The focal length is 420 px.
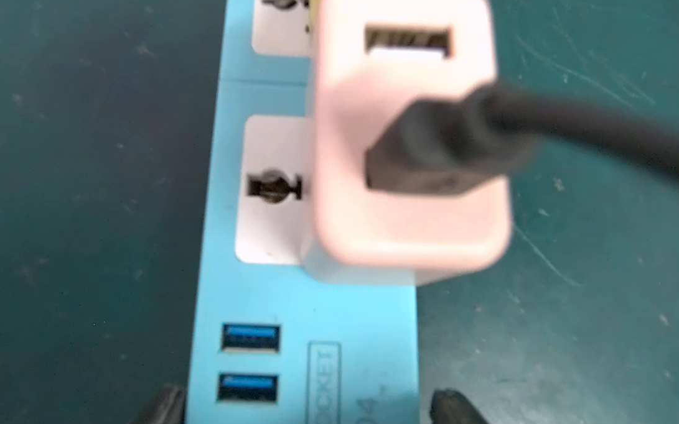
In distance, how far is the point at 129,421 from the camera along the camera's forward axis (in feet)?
0.360

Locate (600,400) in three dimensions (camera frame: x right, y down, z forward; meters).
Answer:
(0.071, 0.048, 0.123)

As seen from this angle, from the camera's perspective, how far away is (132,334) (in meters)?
0.114

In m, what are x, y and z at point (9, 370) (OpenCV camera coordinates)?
(-0.088, 0.039, 0.108)

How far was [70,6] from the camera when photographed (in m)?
0.130

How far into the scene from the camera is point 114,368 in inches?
4.39

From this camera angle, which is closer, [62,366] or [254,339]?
[254,339]

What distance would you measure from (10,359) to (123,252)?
3.8cm

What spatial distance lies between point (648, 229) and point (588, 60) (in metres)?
0.054

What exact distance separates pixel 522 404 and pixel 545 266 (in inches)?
1.44

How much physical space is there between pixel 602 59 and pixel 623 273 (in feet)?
0.218

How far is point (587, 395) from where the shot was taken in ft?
0.404

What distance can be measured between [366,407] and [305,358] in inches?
0.57

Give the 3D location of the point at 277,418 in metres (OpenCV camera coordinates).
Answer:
(-0.012, 0.036, 0.082)

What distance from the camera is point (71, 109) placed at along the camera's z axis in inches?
4.86

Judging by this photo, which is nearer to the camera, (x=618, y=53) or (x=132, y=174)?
(x=132, y=174)

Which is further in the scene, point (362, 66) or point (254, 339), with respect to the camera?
point (254, 339)

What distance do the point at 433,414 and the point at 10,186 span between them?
0.130m

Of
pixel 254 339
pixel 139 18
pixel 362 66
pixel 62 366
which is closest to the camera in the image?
pixel 362 66

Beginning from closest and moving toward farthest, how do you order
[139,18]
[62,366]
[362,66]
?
[362,66]
[62,366]
[139,18]

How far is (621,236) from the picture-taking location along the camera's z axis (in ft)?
0.436

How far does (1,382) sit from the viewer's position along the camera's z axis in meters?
0.108

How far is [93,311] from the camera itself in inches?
4.48
